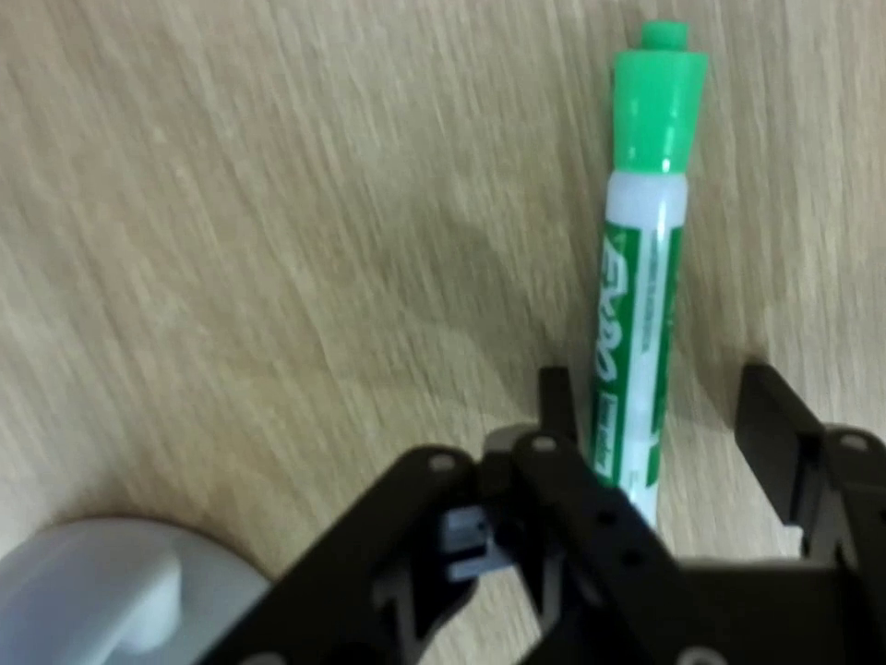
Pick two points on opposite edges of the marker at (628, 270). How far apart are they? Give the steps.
Real size ~ 1.6 cm
Edge pixels: (601, 267), (675, 276)
Apparent size = sqrt((675 - 601)**2 + (276 - 267)**2) = 75 px
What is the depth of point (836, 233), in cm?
15.6
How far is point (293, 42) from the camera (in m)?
0.142
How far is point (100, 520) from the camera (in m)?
0.184
